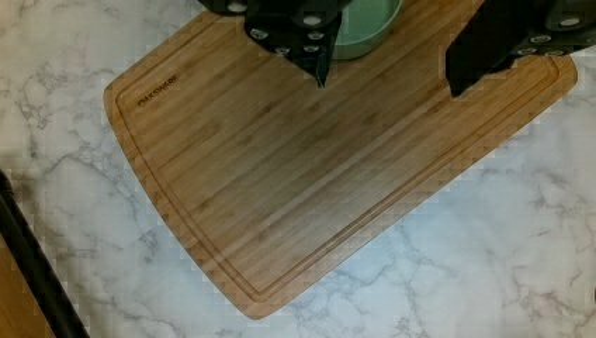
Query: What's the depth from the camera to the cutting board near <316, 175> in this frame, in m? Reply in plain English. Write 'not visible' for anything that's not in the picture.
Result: From the lens, the cutting board near <316, 175> is about 0.432 meters away.
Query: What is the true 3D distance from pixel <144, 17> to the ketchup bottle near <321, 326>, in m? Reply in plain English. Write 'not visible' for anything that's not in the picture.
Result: not visible
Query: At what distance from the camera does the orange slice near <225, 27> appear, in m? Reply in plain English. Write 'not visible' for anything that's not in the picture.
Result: not visible
